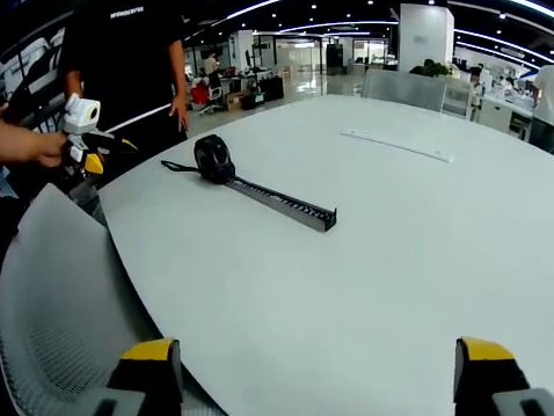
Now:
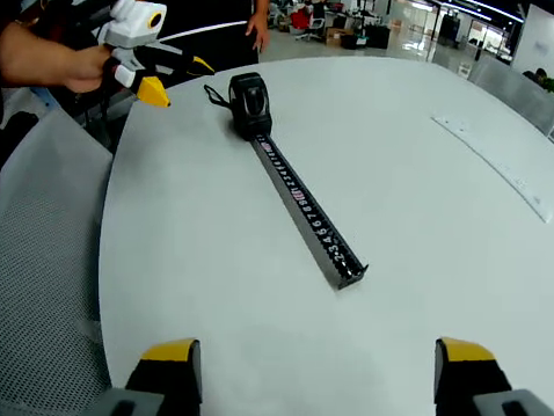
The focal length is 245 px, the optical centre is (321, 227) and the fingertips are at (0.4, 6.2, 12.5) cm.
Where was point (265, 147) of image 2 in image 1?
[238, 183]
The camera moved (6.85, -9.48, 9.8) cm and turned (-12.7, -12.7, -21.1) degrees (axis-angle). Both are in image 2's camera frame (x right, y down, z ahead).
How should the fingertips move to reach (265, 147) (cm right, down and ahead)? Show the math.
Same point in image 1: (238, 183)
Lens distortion: small
Without the rotation = (238, 183) rotated by (12.7, 12.7, 21.1) degrees = (322, 109)
Disparity in x = 322 - 265 = 57 px
Pixels from centre = 322 - 321 = 1 px
Depth = (focal length × move right - pixels from centre × move ahead) / disparity = (245 × 6.85 - 1 × 9.8) / 57 = (1678.25 - 9.8) / 57 = 1668.45 / 57 = 29.3 cm
Right of the camera ≈ -7.0 cm
Down from the camera ≈ -10.1 cm
From the fingertips = (right, down, depth) - fingertips = (-7.0, -10.1, 29.3) - (0.4, 6.2, 12.5) = (-7.4, -16.3, 16.8) cm
Between the fingers? no
